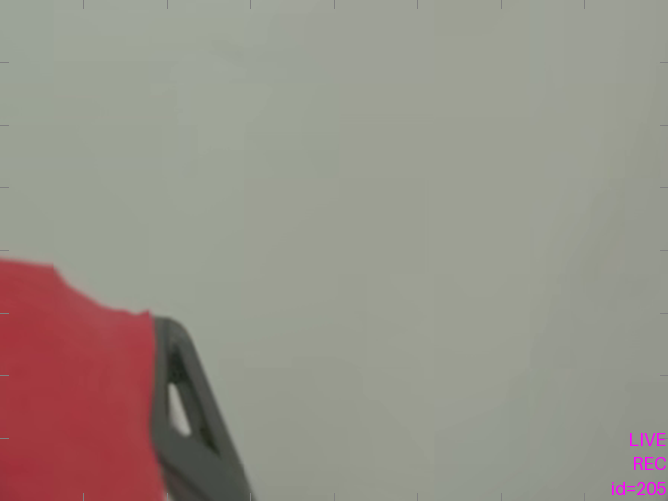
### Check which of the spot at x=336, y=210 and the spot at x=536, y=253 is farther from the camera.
It would be the spot at x=536, y=253.

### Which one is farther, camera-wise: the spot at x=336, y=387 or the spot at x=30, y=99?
Probably the spot at x=336, y=387.

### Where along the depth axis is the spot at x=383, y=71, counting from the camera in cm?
Close to 54.3 centimetres.

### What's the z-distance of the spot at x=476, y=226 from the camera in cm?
That's 63.3 centimetres.

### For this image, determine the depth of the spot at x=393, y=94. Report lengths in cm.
55.4 centimetres, roughly.

